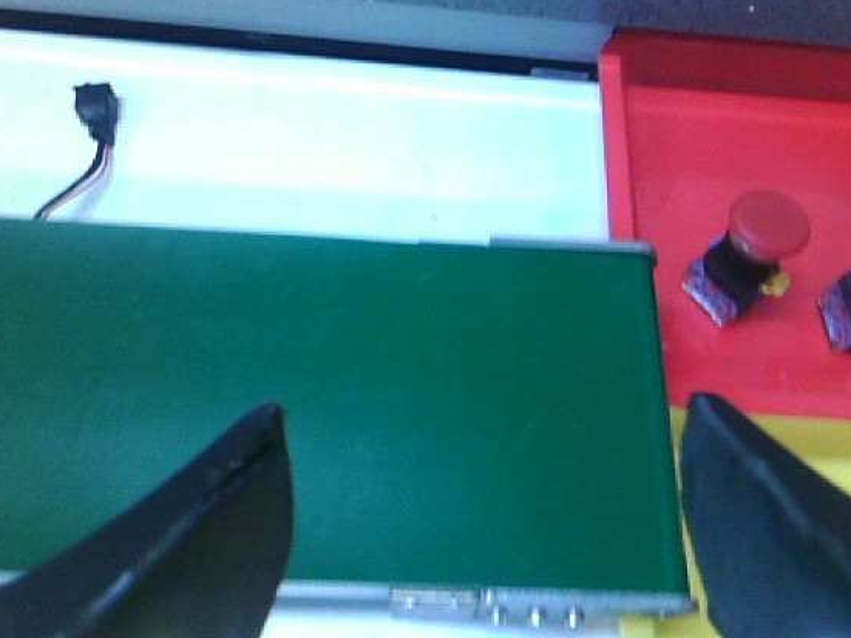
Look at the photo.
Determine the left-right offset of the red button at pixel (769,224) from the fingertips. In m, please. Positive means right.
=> +0.130
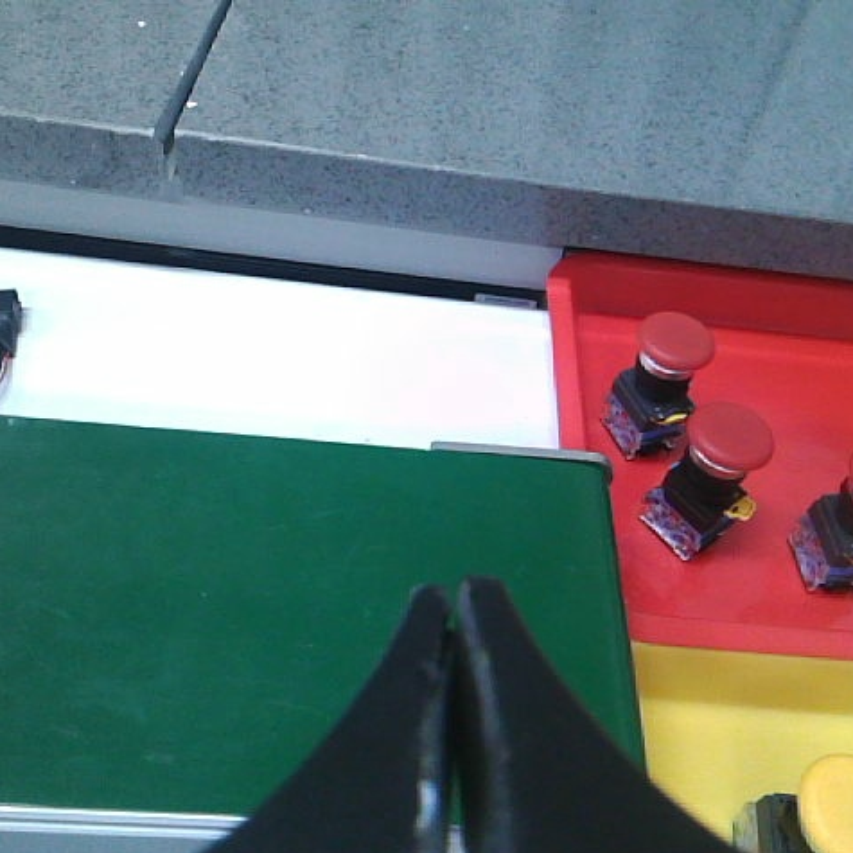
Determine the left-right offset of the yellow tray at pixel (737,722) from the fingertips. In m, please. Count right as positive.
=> +0.117
